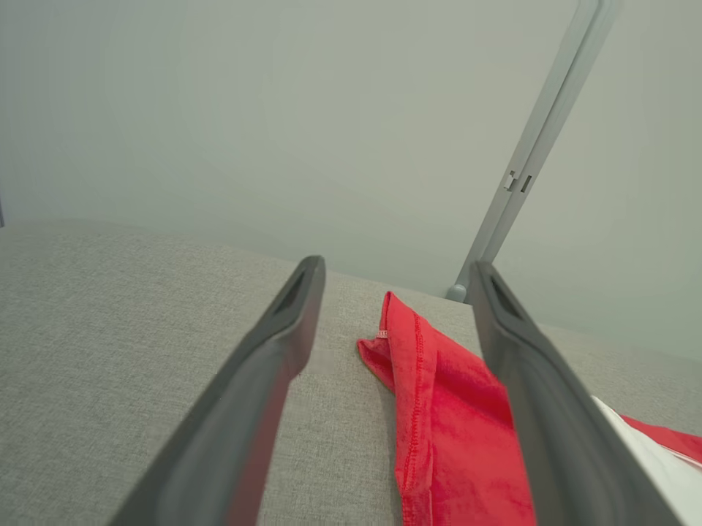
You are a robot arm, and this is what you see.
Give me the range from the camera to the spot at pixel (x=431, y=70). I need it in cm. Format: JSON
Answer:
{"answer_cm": 55.4}
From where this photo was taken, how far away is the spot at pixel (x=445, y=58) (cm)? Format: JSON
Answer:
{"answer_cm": 54.4}
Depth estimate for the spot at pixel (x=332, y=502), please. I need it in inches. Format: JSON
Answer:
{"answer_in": 7.9}
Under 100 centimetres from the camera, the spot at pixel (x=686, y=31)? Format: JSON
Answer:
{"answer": true}
